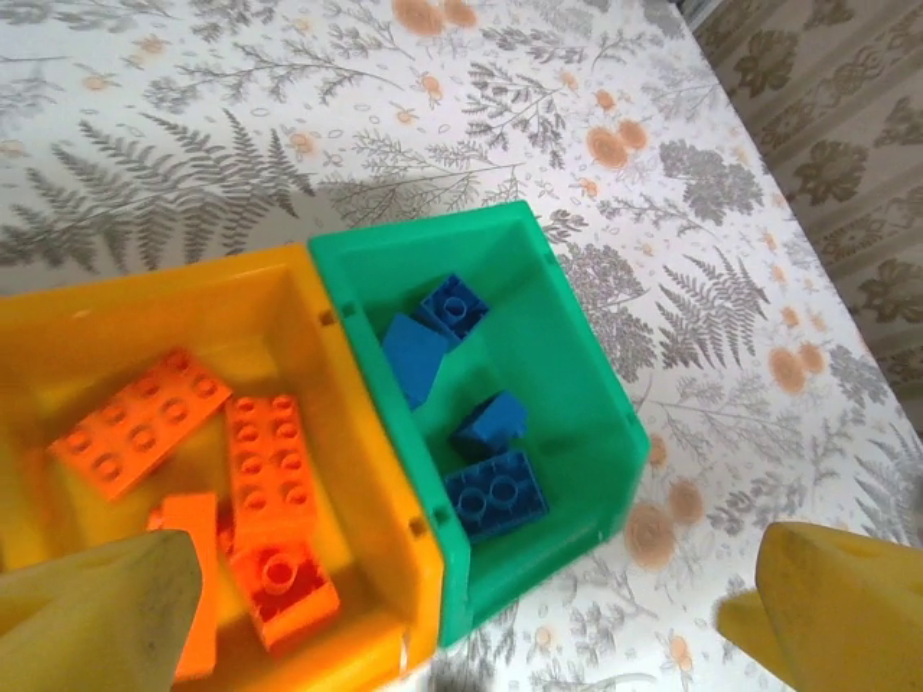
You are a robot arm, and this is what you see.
For the fingertips to be even with the green bin at (584, 361), the arm must advance 0.179 m.
The axial distance from the jaws to the orange-yellow bin at (173, 294) is 0.120 m.
Seen from the wrist camera, the green bin at (584, 361) is offset from the fingertips by 0.056 m to the right.
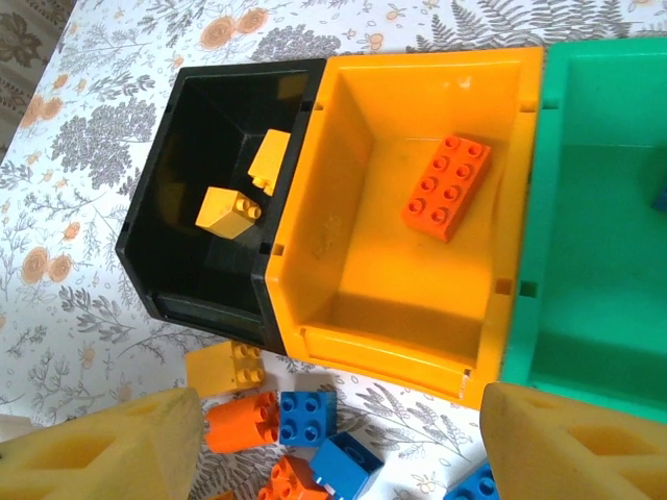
For the fingertips to be even with the orange-yellow bin at (365, 344), the arm must advance 0.110 m.
Seen from the wrist camera, the orange-yellow bin at (365, 344) is offset from the fingertips by 0.015 m to the right.
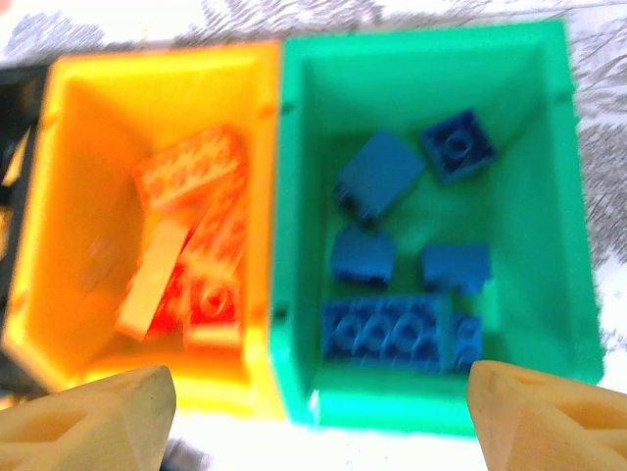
For the fingertips to be even with the green bin at (431, 59), the arm must advance 0.115 m.
Seen from the wrist camera, the green bin at (431, 59) is offset from the fingertips by 0.051 m to the right.
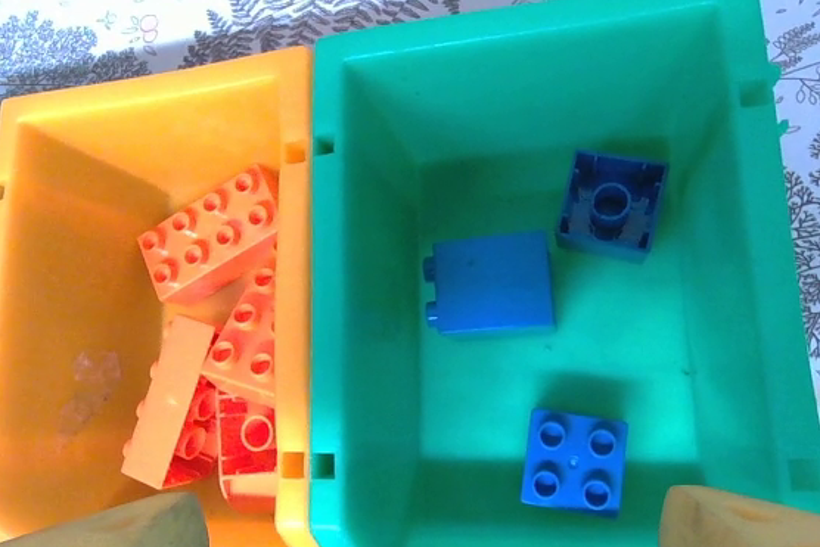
For the fingertips to be even with the green container at (378, 314), the arm must advance 0.091 m.
Seen from the wrist camera, the green container at (378, 314) is offset from the fingertips by 0.015 m to the left.
